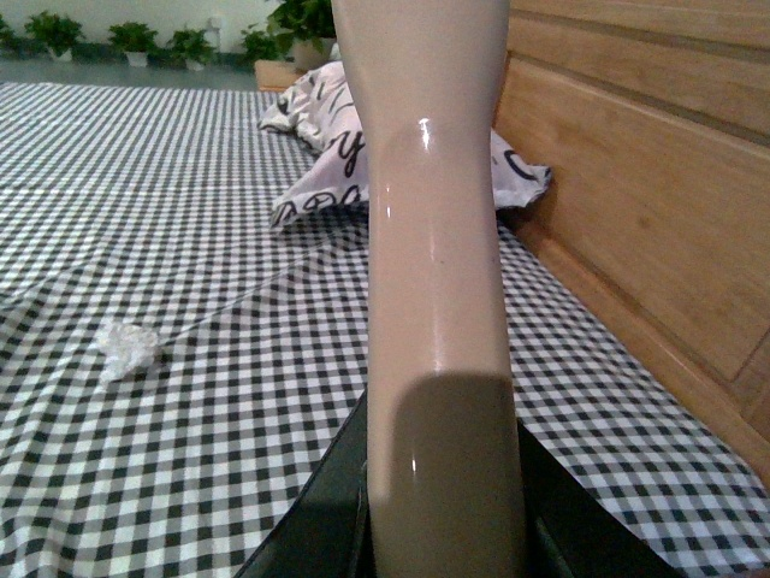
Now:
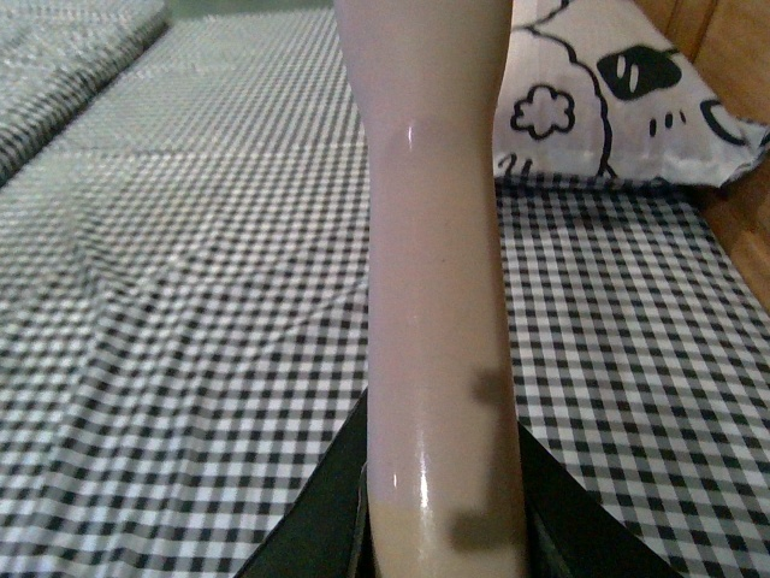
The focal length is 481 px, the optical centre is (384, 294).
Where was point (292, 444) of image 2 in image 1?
[225, 405]
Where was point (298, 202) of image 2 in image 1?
[185, 229]
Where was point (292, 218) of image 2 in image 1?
[182, 240]
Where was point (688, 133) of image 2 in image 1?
[499, 171]
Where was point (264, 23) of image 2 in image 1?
[113, 93]
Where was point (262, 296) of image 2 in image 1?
[165, 300]
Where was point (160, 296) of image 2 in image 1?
[44, 304]
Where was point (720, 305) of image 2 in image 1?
[539, 285]
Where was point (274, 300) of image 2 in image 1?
[179, 301]
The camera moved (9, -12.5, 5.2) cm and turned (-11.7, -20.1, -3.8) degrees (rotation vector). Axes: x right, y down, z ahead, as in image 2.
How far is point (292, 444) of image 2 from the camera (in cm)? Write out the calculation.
In image 1: (225, 405)
Lens distortion: small
Corrected for the turn = (225, 405) rotated by (11.7, 20.1, 3.8) degrees = (398, 296)
Parallax in y = 296 − 444 = -148 px
Pixels from centre = 296 − 294 = 2 px
Depth = (focal length × move down − pixels from centre × move ahead) ÷ parallax = (481 × (-12.5) − 2 × 5.2) ÷ (-148) = (-6012.5 − 10.4) ÷ (-148) = -6022.9 ÷ (-148) = 40.7 cm
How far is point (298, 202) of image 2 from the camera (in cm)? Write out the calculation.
In image 1: (185, 229)
Lens distortion: small
Corrected for the turn = (185, 229) rotated by (11.7, 20.1, 3.8) degrees = (367, 125)
Parallax in y = 125 − 202 = -77 px
Pixels from centre = 125 − 294 = -169 px
Depth = (focal length × move down − pixels from centre × move ahead) ÷ parallax = (481 × (-12.5) − (-169) × 5.2) ÷ (-77) = (-6012.5 − (-878.8)) ÷ (-77) = -5133.7 ÷ (-77) = 66.7 cm
